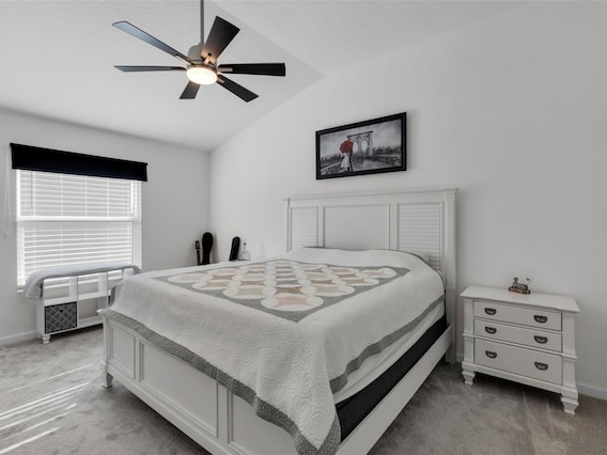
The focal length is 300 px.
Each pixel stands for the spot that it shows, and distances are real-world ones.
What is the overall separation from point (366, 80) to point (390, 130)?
689 millimetres

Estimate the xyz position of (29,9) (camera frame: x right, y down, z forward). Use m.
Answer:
(-1.93, -1.54, 2.10)

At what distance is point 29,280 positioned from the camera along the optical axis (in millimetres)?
3118

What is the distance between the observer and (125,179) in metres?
4.13

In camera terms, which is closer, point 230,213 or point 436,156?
point 436,156

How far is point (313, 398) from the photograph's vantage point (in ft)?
3.66

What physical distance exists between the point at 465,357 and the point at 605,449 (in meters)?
0.83

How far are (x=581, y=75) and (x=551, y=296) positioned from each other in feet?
5.46

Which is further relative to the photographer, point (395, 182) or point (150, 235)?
point (150, 235)

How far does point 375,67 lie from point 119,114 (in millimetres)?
3018

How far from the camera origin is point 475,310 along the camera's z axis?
236 cm

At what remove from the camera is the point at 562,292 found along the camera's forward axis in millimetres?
2350

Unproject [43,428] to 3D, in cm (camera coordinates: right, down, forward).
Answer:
(-160, 123, 183)

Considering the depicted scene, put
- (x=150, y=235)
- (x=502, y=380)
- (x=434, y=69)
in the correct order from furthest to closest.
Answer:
(x=150, y=235), (x=434, y=69), (x=502, y=380)

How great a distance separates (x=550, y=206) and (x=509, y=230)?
328 millimetres

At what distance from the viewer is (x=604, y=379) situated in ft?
7.26

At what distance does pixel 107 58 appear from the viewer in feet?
8.78

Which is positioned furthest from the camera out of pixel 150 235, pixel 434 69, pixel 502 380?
pixel 150 235

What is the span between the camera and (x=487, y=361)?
2295 mm

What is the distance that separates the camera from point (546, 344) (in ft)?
6.84

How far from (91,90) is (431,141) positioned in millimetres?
3447

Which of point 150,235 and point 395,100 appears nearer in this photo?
point 395,100

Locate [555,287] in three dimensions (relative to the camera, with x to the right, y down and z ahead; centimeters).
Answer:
(195, 47, 238)
